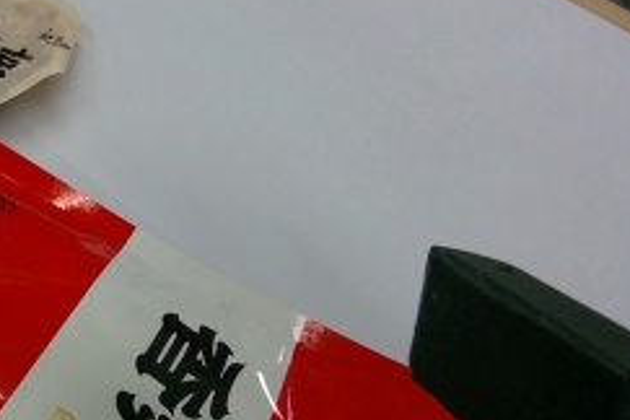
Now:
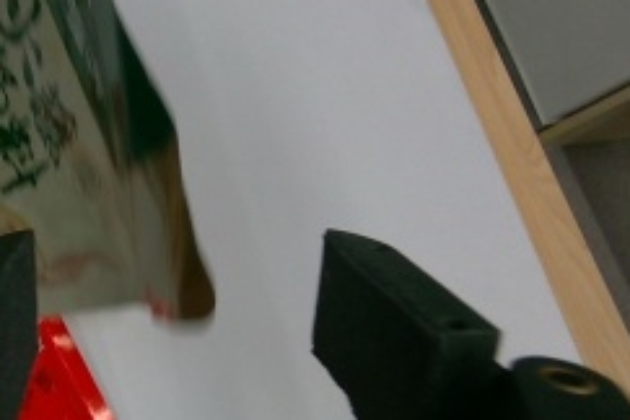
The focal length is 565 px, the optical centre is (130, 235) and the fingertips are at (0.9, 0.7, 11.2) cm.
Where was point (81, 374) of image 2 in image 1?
[24, 171]
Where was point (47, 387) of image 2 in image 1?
[11, 208]
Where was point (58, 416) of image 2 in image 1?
[44, 234]
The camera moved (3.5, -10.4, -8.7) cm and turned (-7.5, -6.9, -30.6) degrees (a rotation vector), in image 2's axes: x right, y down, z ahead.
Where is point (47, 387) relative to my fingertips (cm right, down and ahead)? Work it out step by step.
Match in image 1: (11, 208)
Lens distortion: small
With the camera's turn undone = (11, 208) rotated by (7.5, 6.9, 30.6) degrees = (126, 98)
Parallax in y = 98 - 387 = -289 px
Pixels from centre = 98 - 235 = -137 px
Depth = (focal length * move down - pixels from centre * move ahead) / parallax = (565 * (-10.4) - (-137) * (-8.7)) / (-289) = (-5876 - 1191.9) / (-289) = -7067.9 / (-289) = 24.5 cm
Right of the camera = (x - centre x) * depth / focal length = (47 - 130) * 24.5 / 565 = -3.6 cm
Down from the camera = (y - centre y) * depth / focal length = (387 - 235) * 24.5 / 565 = 6.6 cm
Offset = (right, down, depth) - fingertips = (-3.6, 6.6, 24.5) - (0.9, 0.7, 11.2) = (-4.5, 5.9, 13.3) cm
Between the fingers? no
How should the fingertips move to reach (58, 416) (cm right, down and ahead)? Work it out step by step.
Match in image 1: (44, 234)
Lens distortion: small
With the camera's turn undone = (44, 234) rotated by (7.5, 6.9, 30.6) degrees = (141, 137)
Parallax in y = 137 - 416 = -279 px
Pixels from centre = 137 - 235 = -98 px
Depth = (focal length * move down - pixels from centre * move ahead) / parallax = (565 * (-10.4) - (-98) * (-8.7)) / (-279) = (-5876 - 852.6) / (-279) = -6728.6 / (-279) = 24.1 cm
Right of the camera = (x - centre x) * depth / focal length = (58 - 130) * 24.1 / 565 = -3.1 cm
Down from the camera = (y - centre y) * depth / focal length = (416 - 235) * 24.1 / 565 = 7.7 cm
Offset = (right, down, depth) - fingertips = (-3.1, 7.7, 24.1) - (0.9, 0.7, 11.2) = (-4.0, 7.0, 12.9) cm
Between the fingers? no
